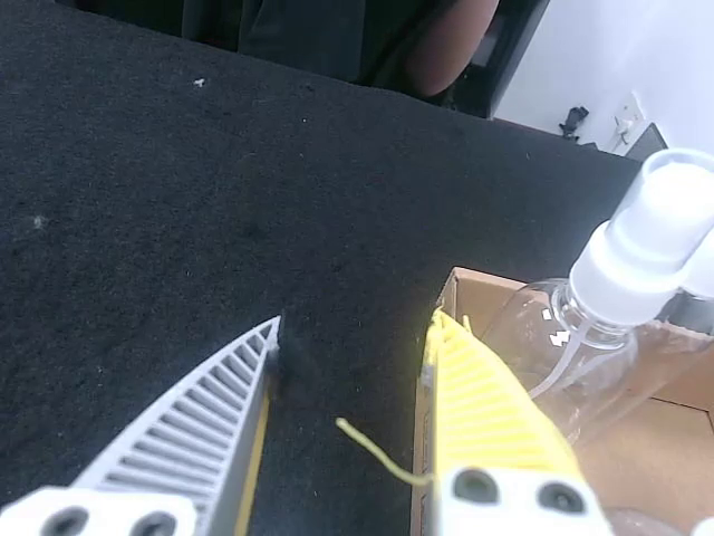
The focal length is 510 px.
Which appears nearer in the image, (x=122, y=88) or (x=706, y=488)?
(x=706, y=488)

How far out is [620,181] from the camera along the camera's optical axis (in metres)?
0.389

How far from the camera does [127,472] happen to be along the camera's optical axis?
7.9cm

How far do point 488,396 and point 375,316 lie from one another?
15.5 centimetres

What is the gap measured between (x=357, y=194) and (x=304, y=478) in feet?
0.567

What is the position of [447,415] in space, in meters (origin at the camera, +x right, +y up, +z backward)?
(0.020, -0.030, -0.099)

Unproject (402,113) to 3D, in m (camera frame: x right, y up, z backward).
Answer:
(0.044, 0.111, -0.385)

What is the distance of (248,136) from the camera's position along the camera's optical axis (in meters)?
0.327

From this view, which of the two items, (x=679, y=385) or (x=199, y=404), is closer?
(x=199, y=404)

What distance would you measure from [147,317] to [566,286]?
0.173 m

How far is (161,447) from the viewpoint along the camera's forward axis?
0.085 meters

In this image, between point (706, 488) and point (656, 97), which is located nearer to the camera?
point (706, 488)

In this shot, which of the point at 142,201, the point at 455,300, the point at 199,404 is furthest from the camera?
the point at 142,201

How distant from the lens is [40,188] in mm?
262

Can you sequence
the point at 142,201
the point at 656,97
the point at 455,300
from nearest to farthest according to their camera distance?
the point at 455,300
the point at 142,201
the point at 656,97

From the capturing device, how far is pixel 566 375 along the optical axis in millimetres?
163

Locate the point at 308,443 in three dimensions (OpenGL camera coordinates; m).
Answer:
(-0.014, -0.075, -0.206)

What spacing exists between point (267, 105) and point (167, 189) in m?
0.110

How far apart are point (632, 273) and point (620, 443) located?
0.145m

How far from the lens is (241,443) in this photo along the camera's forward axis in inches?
3.62

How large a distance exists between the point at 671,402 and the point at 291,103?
293 mm

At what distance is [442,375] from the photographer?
0.365 feet

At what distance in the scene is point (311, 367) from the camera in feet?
0.752
